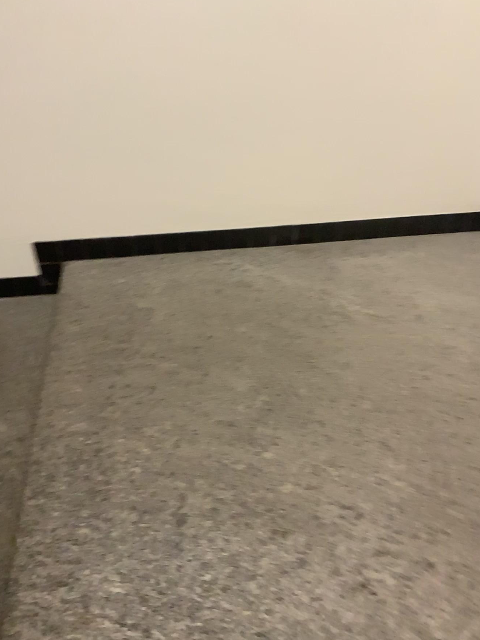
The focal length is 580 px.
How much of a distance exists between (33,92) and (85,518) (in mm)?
1409

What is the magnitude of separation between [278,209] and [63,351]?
107 cm

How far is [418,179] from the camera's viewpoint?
2456mm

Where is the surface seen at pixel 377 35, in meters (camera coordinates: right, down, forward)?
(0.49, -1.02, 2.05)

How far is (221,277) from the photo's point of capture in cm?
230

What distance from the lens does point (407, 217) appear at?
8.42ft

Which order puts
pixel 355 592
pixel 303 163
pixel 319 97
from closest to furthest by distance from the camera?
1. pixel 355 592
2. pixel 319 97
3. pixel 303 163

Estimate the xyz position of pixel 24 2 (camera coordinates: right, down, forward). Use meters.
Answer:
(-0.67, -1.00, 1.82)

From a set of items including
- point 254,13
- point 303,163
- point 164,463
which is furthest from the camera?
point 303,163

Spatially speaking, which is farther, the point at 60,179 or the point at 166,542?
the point at 60,179

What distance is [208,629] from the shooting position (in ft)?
4.15

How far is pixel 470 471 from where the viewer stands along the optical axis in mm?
1590

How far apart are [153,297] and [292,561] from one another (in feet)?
3.73

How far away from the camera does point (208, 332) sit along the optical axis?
2038mm

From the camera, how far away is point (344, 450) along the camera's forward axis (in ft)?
5.40

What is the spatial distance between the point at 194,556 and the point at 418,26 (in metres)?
1.90

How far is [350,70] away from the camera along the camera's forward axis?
83.2 inches

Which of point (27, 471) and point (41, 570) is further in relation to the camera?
point (27, 471)

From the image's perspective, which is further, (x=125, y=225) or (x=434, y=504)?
(x=125, y=225)

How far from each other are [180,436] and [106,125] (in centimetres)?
116

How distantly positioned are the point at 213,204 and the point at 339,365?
891 millimetres

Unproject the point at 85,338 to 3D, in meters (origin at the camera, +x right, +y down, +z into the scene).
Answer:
(-0.53, 0.06, 2.01)

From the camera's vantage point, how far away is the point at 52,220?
2294mm
